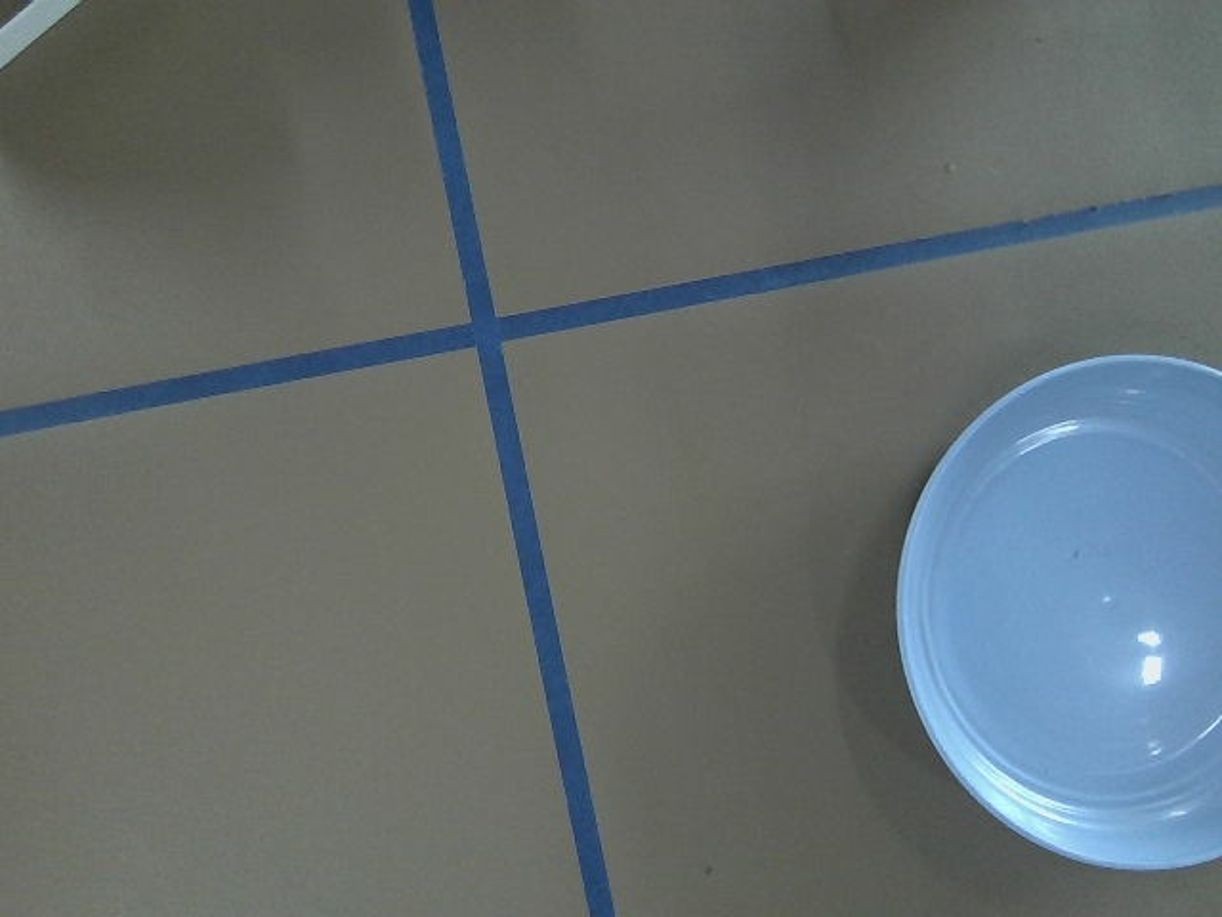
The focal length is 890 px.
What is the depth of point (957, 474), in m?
0.356
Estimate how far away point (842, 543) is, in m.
0.366
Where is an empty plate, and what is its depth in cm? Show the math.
Position in the image: (1072, 614)
Edges: (1058, 367), (1058, 853)
Span in the image = 853 - 367 = 486 px
True span: about 19.1 cm
Depth = focal length * true span / span in the image = 890 * 19.1 / 486 = 35.0 cm
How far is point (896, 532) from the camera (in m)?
0.368
